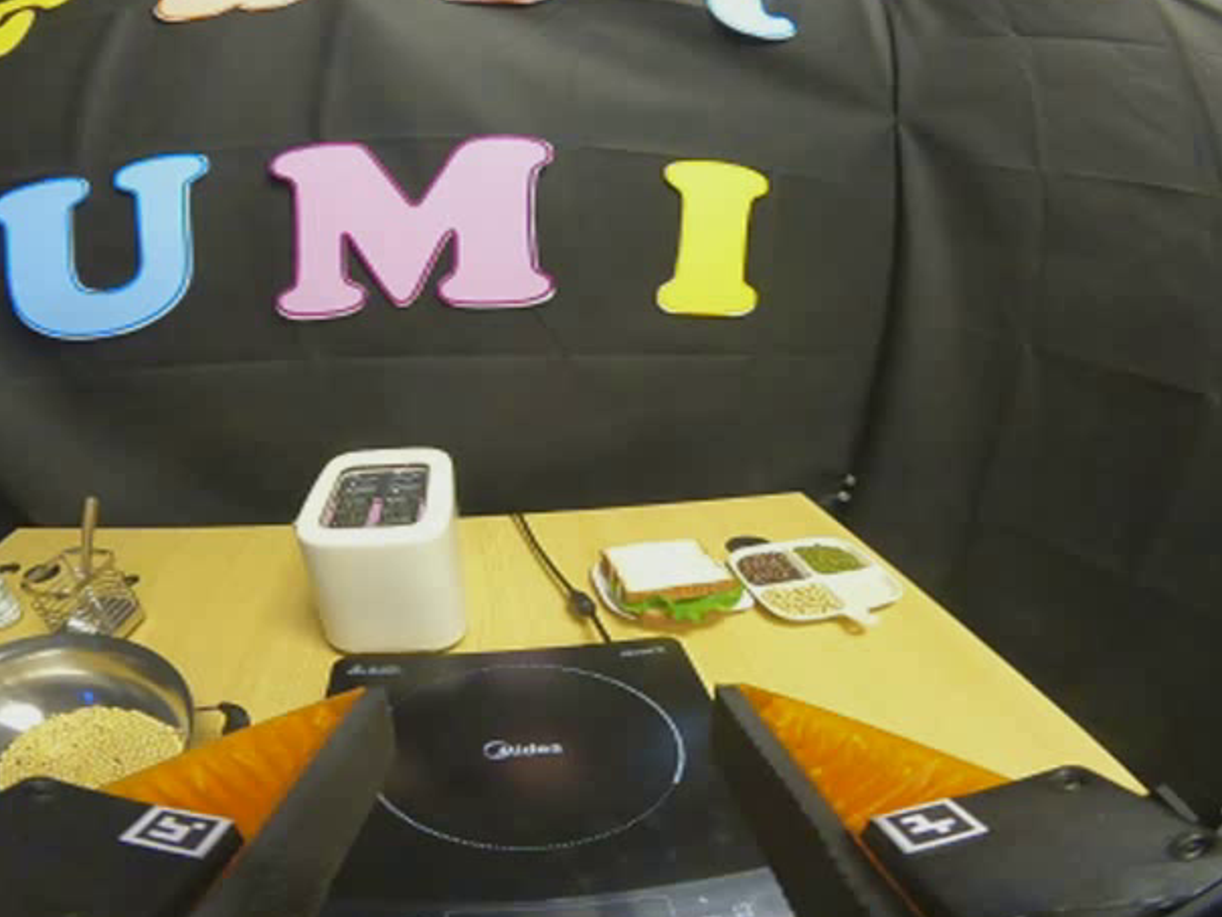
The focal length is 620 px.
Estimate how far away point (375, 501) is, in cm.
51.3
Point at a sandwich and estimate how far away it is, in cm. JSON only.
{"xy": [668, 579], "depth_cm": 54.3}
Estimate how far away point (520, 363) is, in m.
0.753
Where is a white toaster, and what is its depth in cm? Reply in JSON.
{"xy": [379, 509], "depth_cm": 49.6}
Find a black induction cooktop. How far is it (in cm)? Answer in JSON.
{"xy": [551, 853], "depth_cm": 27.3}
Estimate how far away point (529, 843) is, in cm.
27.9
